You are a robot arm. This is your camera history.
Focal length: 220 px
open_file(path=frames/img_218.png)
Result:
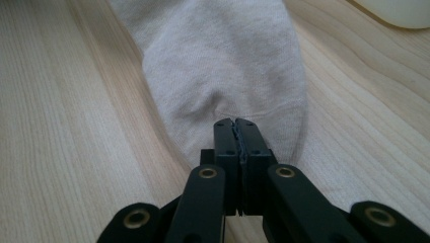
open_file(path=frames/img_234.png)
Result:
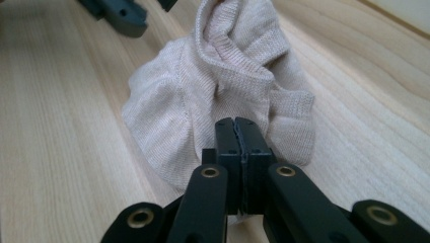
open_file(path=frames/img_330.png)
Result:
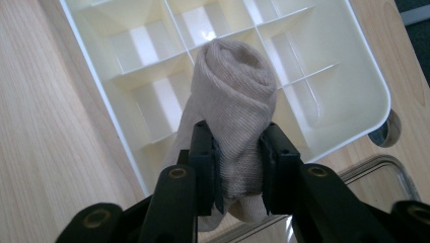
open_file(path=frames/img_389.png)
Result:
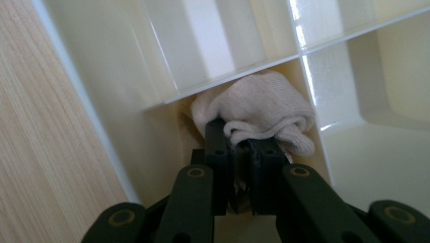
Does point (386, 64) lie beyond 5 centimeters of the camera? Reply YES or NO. YES
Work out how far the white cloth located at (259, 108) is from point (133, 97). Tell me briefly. Looks like 8.2 centimeters.
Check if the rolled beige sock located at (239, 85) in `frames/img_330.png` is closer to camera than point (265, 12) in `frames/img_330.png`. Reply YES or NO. YES
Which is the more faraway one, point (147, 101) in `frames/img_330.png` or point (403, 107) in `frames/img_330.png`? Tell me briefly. It would be point (403, 107) in `frames/img_330.png`.
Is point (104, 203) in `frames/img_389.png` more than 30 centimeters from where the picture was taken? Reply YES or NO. NO
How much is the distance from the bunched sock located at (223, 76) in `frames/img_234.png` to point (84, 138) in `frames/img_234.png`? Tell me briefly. Somewhere around 10.3 centimeters.
